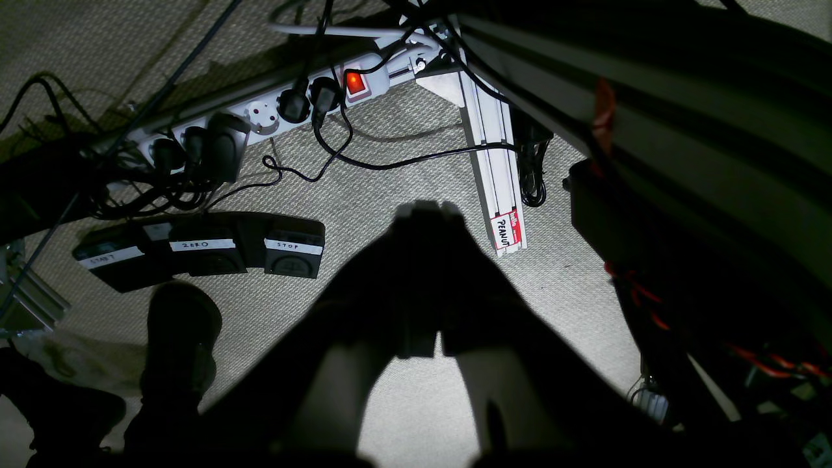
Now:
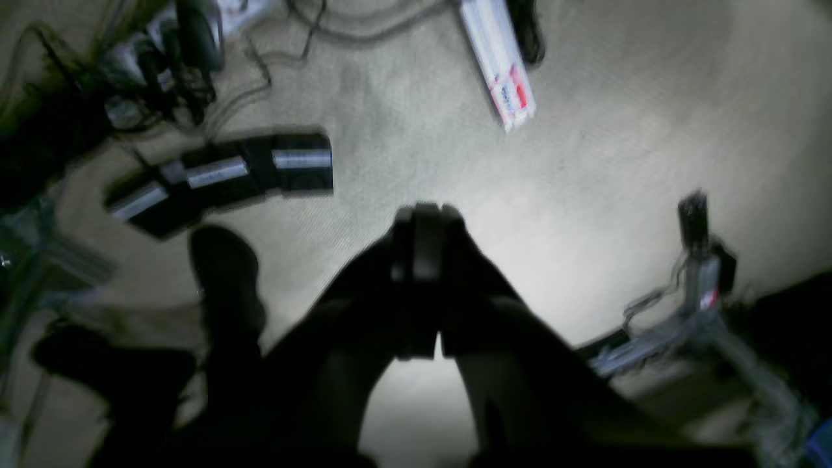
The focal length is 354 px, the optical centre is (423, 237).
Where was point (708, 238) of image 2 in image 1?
[665, 373]
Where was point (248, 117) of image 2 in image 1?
[250, 202]
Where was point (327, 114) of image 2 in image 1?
[328, 210]
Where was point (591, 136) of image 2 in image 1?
[574, 270]
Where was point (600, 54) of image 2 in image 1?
hidden
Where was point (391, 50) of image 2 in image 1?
[402, 168]
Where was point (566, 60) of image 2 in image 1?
[563, 206]
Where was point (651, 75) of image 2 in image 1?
hidden
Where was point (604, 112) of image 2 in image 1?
[589, 253]
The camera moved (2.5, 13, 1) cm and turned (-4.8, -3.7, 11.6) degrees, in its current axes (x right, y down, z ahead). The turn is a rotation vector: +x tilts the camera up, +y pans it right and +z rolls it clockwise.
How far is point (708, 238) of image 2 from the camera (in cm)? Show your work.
Match in image 1: (665, 373)
Lens distortion: small
With the camera's turn undone = (665, 373) rotated by (4.8, 3.7, -11.6) degrees = (714, 292)
Parallax in y = 292 - 238 = 54 px
Pixels from centre = 292 - 237 = 55 px
Depth = (focal length * move down - pixels from centre * move ahead) / parallax = (354 * 13 - 55 * 1) / 54 = (4602 - 55) / 54 = 4547 / 54 = 84.2 cm
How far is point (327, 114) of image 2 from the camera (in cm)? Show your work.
Match in image 1: (328, 210)
Lens distortion: small
With the camera's turn undone = (328, 210) rotated by (4.8, 3.7, -11.6) degrees = (345, 198)
Parallax in y = 198 - 114 = 84 px
Pixels from centre = 198 - 237 = -39 px
Depth = (focal length * move down - pixels from centre * move ahead) / parallax = (354 * 13 - (-39) * 1) / 84 = (4602 - (-39)) / 84 = 4641 / 84 = 55.2 cm
